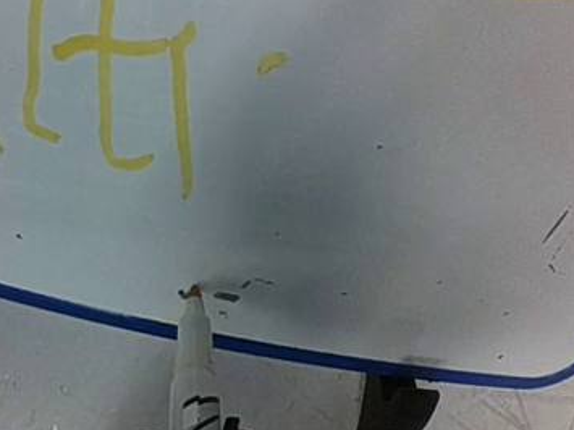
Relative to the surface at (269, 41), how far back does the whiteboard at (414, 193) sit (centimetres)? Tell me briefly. 2.4 cm behind.
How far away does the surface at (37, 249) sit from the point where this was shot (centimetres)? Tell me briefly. Its depth is about 13.7 cm.
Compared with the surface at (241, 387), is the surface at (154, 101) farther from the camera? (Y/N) N
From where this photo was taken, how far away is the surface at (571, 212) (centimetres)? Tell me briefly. Roughly 13.3 cm.
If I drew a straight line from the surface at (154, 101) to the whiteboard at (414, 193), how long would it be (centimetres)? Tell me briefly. It's about 6.3 cm.
